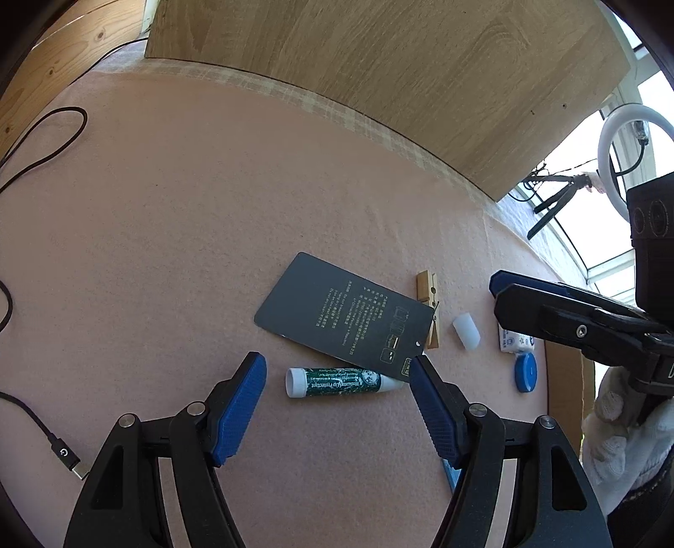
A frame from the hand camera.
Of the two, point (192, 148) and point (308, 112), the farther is point (308, 112).
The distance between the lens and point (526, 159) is 275 mm.
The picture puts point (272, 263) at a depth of 149 mm.
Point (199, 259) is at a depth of 129 mm.
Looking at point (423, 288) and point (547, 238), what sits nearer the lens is point (423, 288).
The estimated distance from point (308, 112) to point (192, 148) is 124 mm.
